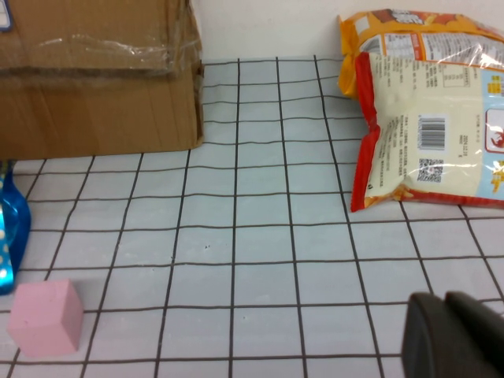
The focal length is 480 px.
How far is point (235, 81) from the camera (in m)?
0.583
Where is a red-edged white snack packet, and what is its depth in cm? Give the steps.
Pixel: (433, 146)
Opposite edges: (427, 62), (427, 201)
Size in pixels = 201 - 62 = 139 px
True size ~ 12.3 cm
Depth = focal length * true size / size in pixels = 480 * 12.3 / 139 = 42.5 cm
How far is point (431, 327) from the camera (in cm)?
9.6
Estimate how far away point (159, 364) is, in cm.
32.4
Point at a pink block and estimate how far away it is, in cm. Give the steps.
Pixel: (44, 326)
Opposite edges: (42, 282), (48, 356)
Size in pixels = sqrt((48 - 42)**2 + (356 - 282)**2) = 74 px
True size ~ 5.0 cm
Depth = focal length * true size / size in pixels = 480 * 5.0 / 74 = 32.4 cm
